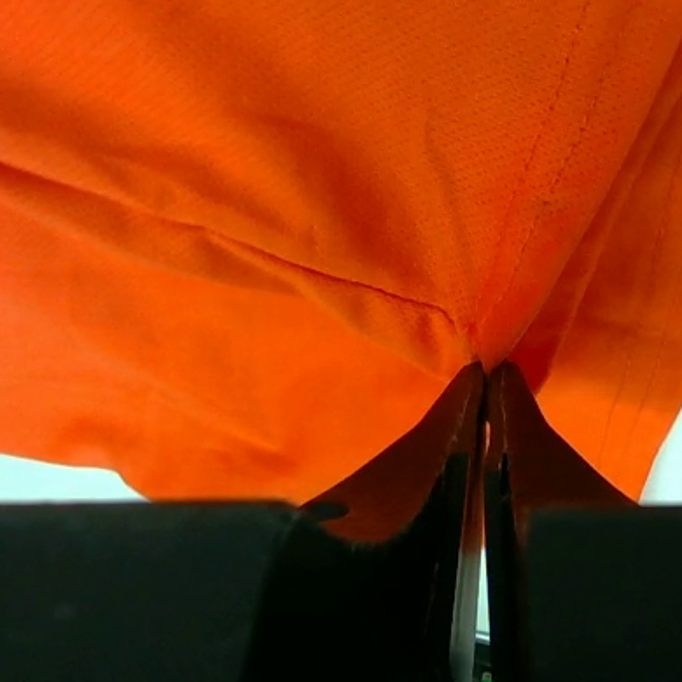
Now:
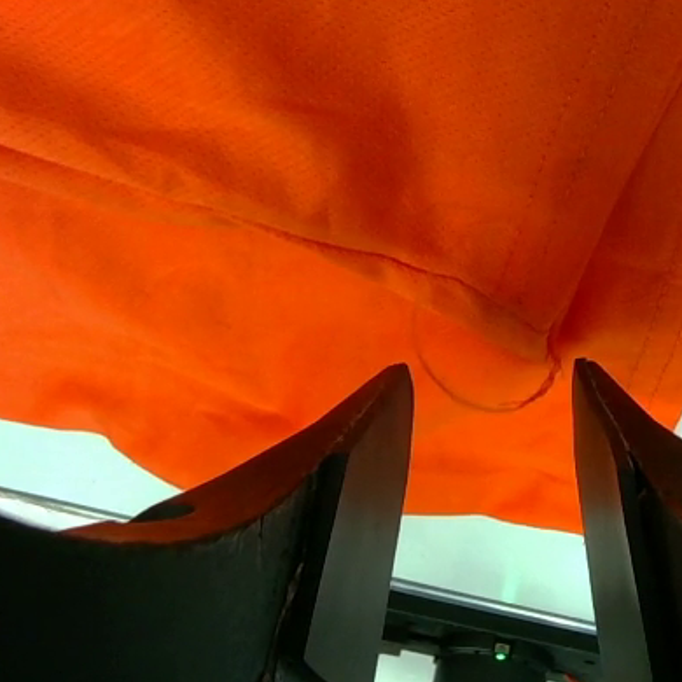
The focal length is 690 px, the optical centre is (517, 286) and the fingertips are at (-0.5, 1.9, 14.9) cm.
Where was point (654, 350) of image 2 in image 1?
[628, 397]
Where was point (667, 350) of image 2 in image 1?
[639, 397]
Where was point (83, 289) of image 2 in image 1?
[96, 337]
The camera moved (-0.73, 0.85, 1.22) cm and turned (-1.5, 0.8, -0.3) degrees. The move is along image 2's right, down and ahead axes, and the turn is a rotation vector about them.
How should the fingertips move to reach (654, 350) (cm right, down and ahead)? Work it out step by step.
In image 1: (628, 397)
Lens distortion: small
Without the rotation = (628, 397) rotated by (1.5, -0.8, 0.3) degrees = (617, 379)
Shift in x = 617 - 654 = -37 px
Pixels from centre = 617 - 517 = 100 px
Depth = (focal length · move right - pixels from centre · move ahead) / shift = (690 · (-0.73) - 100 · 1.22) / (-37) = (-503.7 - 122) / (-37) = -625.7 / (-37) = 16.9 cm
Right of the camera = (x - centre x) · depth / focal length = (654 - 517) · 16.9 / 690 = 3.4 cm
Down from the camera = (y - centre y) · depth / focal length = (350 - 286) · 16.9 / 690 = 1.6 cm
Offset = (right, down, depth) - fingertips = (3.4, 1.6, 16.9) - (-0.5, 1.9, 14.9) = (3.9, -0.3, 2.0) cm
Between the fingers? no
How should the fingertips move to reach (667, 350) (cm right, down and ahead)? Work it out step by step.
In image 1: (639, 397)
Lens distortion: small
Without the rotation = (639, 397) rotated by (1.5, -0.8, 0.3) degrees = (628, 379)
Shift in x = 628 - 667 = -39 px
Pixels from centre = 628 - 517 = 111 px
Depth = (focal length · move right - pixels from centre · move ahead) / shift = (690 · (-0.73) - 111 · 1.22) / (-39) = (-503.7 - 135.42) / (-39) = -639.12 / (-39) = 16.4 cm
Right of the camera = (x - centre x) · depth / focal length = (667 - 517) · 16.4 / 690 = 3.6 cm
Down from the camera = (y - centre y) · depth / focal length = (350 - 286) · 16.4 / 690 = 1.5 cm
Offset = (right, down, depth) - fingertips = (3.6, 1.5, 16.4) - (-0.5, 1.9, 14.9) = (4.1, -0.4, 1.5) cm
Between the fingers? maybe
